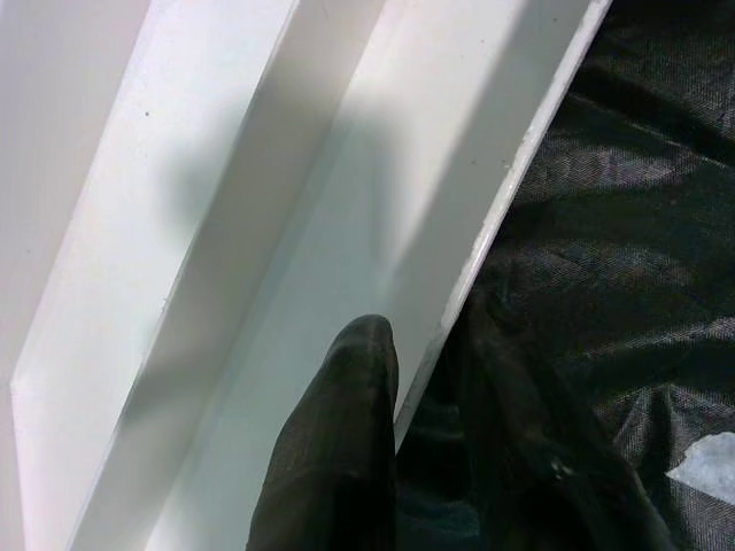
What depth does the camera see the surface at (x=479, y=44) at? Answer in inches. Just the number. 5.5
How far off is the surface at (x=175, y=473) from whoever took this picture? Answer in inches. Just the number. 6.9
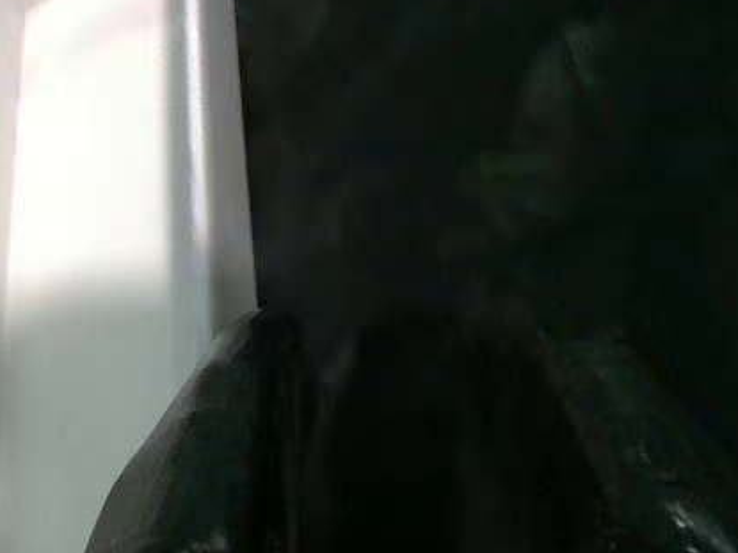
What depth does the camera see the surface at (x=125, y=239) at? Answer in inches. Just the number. 5.7
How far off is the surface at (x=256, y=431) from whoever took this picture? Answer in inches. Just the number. 2.7
